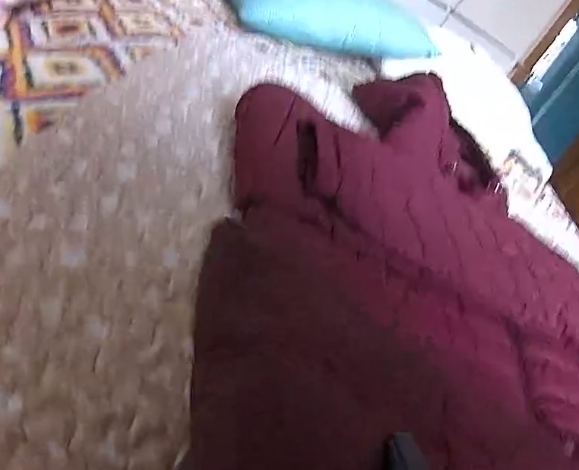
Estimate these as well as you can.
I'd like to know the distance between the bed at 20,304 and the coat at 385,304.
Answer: 22.5 cm
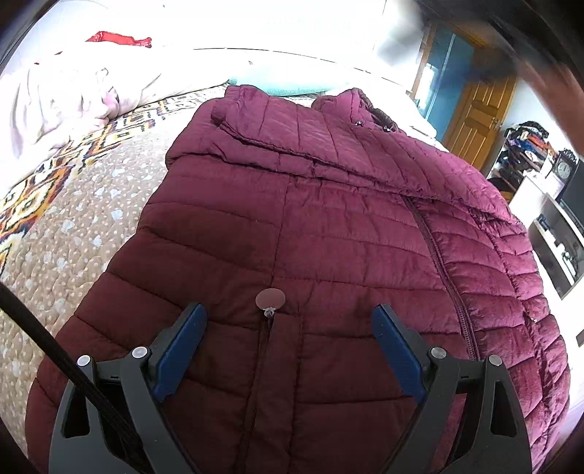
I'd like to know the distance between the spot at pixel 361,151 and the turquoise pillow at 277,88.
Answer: 60.0 cm
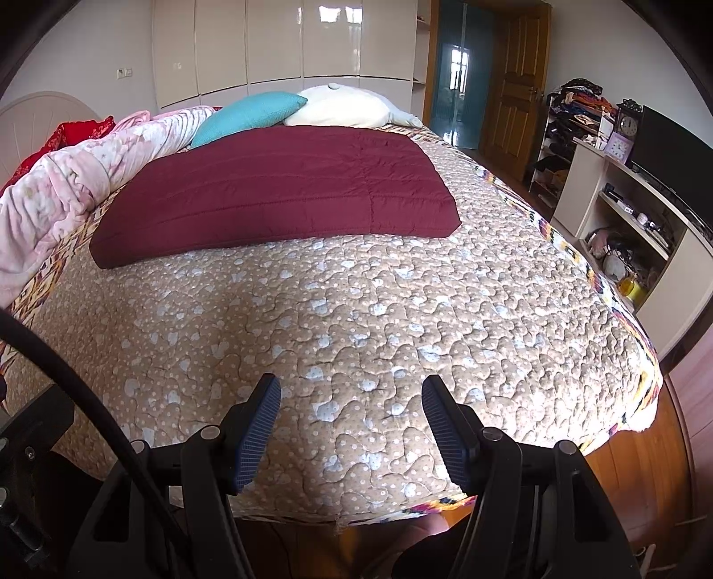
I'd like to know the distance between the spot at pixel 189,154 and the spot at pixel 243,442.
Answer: 52.5 cm
